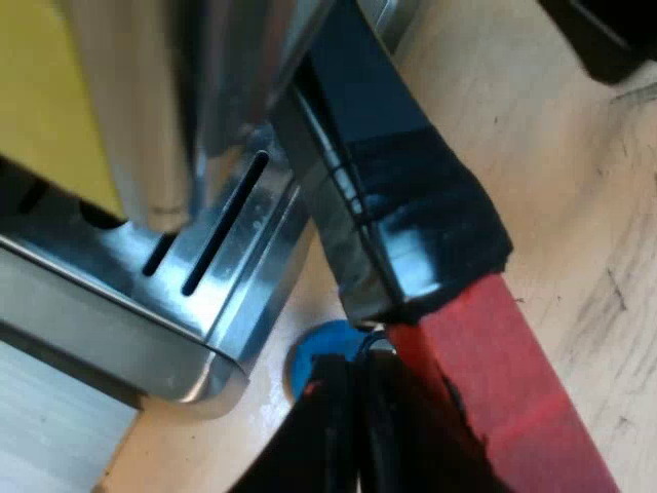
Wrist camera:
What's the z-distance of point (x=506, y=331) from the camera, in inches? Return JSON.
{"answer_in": 4.0}
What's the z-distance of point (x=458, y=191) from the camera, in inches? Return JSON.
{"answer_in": 4.3}
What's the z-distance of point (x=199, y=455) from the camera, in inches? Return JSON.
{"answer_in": 10.5}
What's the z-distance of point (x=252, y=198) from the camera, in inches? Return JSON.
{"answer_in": 9.5}
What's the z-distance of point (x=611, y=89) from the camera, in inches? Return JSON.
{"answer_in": 15.1}
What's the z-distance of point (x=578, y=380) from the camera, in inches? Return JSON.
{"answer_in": 12.9}
